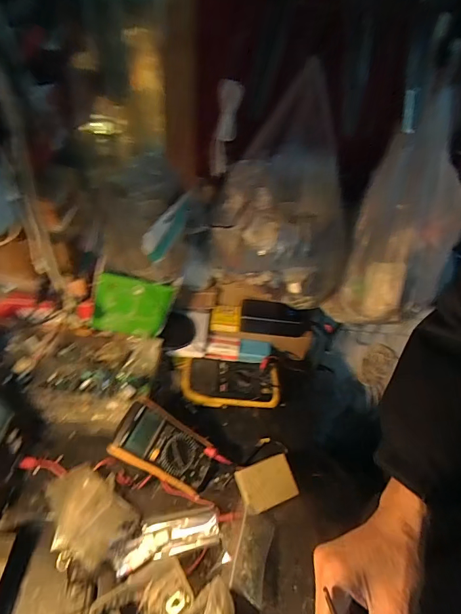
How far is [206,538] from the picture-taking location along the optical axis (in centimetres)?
55.3

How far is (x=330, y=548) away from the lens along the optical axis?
0.344 metres

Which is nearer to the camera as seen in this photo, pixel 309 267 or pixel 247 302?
pixel 309 267

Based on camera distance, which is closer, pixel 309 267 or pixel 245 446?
pixel 309 267

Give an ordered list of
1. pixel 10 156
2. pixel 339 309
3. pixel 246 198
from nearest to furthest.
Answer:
1. pixel 10 156
2. pixel 246 198
3. pixel 339 309

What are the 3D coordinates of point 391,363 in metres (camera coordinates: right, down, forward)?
(0.433, 0.153, 1.012)

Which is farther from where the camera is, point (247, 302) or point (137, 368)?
point (247, 302)

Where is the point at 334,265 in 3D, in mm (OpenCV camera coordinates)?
(167, -67, 604)

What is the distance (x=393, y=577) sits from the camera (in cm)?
32.1

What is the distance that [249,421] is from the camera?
71.9 cm

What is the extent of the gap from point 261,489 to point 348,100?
58.9 centimetres

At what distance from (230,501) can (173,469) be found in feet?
0.363

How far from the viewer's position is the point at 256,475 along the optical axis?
23.39 inches

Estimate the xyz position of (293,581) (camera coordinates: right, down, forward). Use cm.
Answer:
(9.1, 39.7, 54.4)

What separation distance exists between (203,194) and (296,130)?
19.6 centimetres

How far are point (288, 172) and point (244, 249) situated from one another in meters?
0.131

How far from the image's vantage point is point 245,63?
0.492 metres

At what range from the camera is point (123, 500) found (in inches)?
23.11

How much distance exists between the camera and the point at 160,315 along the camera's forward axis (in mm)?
671

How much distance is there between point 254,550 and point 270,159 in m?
0.573

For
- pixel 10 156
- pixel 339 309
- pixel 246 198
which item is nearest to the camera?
pixel 10 156

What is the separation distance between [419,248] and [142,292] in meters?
0.440

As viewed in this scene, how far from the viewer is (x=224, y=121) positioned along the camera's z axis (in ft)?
1.798
